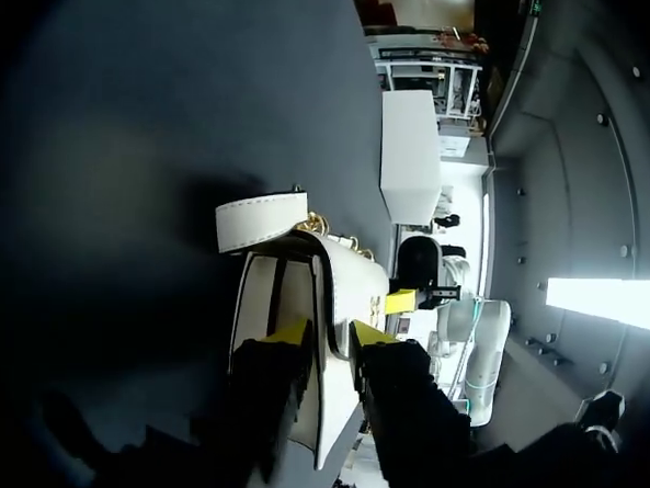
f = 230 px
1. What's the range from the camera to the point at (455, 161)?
I'd estimate 4.26 meters.
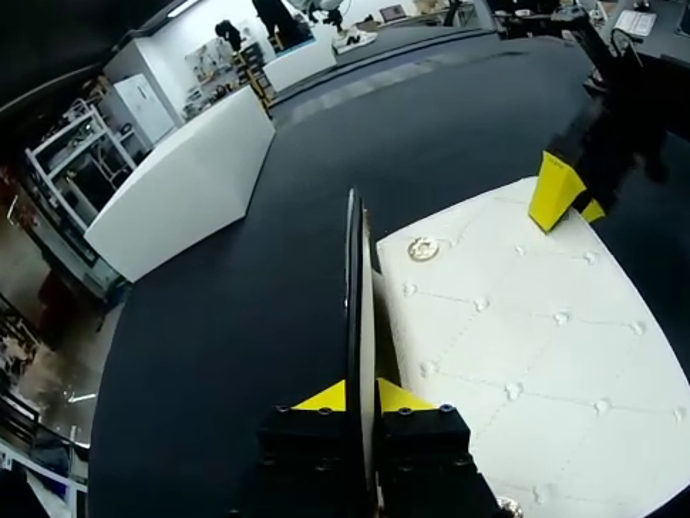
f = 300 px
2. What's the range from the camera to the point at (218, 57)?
I'd estimate 3.92 meters.
